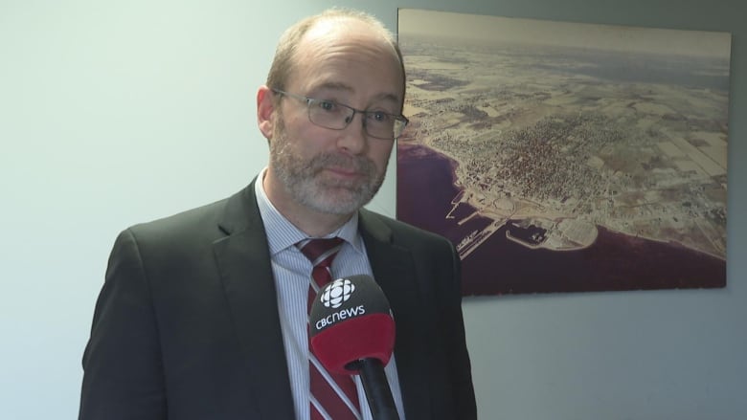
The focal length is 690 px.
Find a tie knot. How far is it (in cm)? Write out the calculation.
Position in the image: (320, 249)
Edge pixels: (301, 251), (341, 246)
Apparent size = √((341 - 301)² + (251 - 246)²) = 40 px
Real size ≈ 4.8 cm
Distance = focal length × real size / apparent size = 690 × 4.8 / 40 = 82.8 cm
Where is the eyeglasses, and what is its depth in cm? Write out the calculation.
Position in the image: (347, 115)
Edge pixels: (272, 90), (403, 130)
Apparent size = √((403 - 272)² + (130 - 90)²) = 137 px
Real size ≈ 15.4 cm
Distance = focal length × real size / apparent size = 690 × 15.4 / 137 = 77.6 cm
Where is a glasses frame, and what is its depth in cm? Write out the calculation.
Position in the image: (351, 117)
Edge pixels: (270, 89), (404, 128)
Apparent size = √((404 - 270)² + (128 - 89)²) = 140 px
Real size ≈ 16.6 cm
Distance = focal length × real size / apparent size = 690 × 16.6 / 140 = 81.8 cm
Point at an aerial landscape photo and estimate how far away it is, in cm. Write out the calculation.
Position in the image: (566, 152)
Edge pixels: (405, 106), (724, 198)
Apparent size = √((724 - 405)² + (198 - 106)²) = 332 px
Real size ≈ 69.4 cm
Distance = focal length × real size / apparent size = 690 × 69.4 / 332 = 144.2 cm
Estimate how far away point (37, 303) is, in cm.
118.9
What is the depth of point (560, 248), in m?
1.439
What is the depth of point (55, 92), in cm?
118.1
